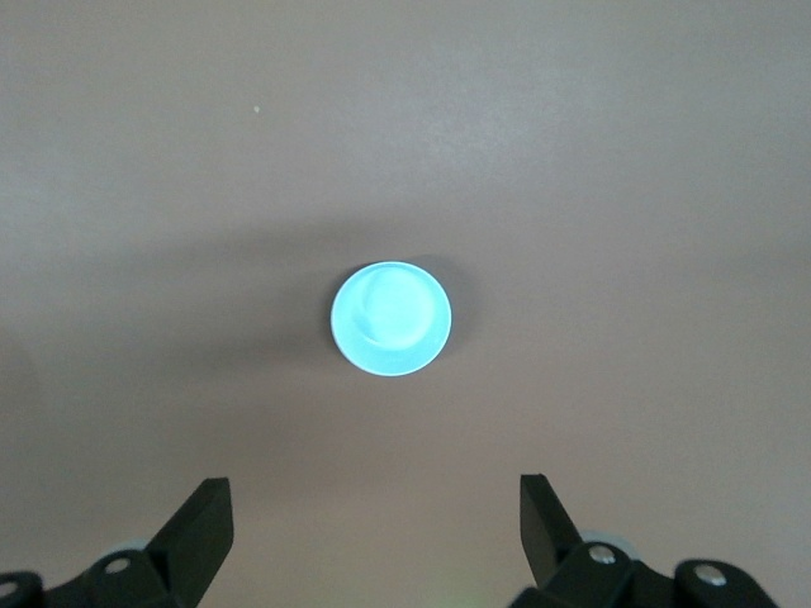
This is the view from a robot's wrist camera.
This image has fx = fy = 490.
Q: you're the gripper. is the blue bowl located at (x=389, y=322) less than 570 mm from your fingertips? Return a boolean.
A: true
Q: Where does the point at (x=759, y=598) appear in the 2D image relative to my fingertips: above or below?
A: below
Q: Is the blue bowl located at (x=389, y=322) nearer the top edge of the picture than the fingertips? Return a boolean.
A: true
